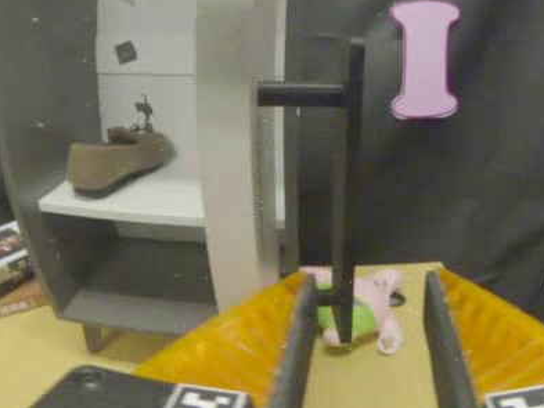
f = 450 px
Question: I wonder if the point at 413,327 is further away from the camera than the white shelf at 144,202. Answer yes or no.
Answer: Yes

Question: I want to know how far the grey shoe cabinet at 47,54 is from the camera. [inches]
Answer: 22.2 inches

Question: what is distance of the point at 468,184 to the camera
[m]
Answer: 1.092 metres

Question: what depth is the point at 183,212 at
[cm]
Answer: 55.4 centimetres

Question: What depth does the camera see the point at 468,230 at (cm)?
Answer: 115.6 centimetres

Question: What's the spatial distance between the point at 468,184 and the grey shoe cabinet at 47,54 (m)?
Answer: 1.003 metres

